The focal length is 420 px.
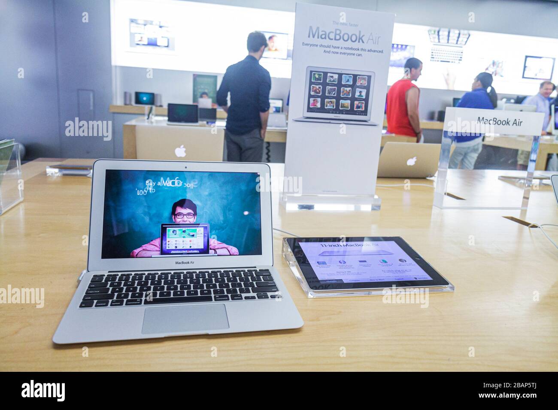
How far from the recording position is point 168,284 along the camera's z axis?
2.51ft

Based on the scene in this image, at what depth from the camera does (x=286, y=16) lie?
5.76 m

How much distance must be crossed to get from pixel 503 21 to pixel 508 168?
504 centimetres

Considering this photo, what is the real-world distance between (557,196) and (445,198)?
0.50 metres

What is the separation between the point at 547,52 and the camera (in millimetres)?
6582

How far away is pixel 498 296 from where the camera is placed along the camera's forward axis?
86 centimetres

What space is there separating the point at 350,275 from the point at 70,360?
533 mm

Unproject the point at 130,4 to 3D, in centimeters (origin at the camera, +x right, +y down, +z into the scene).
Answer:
(-195, -264, 549)

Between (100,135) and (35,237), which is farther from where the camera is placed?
(100,135)

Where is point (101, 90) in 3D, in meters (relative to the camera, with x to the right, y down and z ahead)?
(-2.32, -1.50, 5.46)

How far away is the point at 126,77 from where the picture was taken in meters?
5.65

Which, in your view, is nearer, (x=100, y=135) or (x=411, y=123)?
(x=411, y=123)

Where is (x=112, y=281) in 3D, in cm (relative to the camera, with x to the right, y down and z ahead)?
(-31, 14, 76)

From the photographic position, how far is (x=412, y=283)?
85 cm

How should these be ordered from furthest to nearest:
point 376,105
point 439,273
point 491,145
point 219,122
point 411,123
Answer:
point 219,122 > point 411,123 > point 491,145 > point 376,105 > point 439,273

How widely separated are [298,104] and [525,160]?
3.68 feet

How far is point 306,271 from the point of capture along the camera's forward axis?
0.88 m

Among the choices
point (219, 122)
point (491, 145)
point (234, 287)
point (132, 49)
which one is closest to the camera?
point (234, 287)

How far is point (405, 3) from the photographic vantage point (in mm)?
5840

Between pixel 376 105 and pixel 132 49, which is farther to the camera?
pixel 132 49

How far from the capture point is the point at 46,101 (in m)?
5.43

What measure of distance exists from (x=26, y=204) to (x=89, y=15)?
4897 mm

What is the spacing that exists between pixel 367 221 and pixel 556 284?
55 centimetres
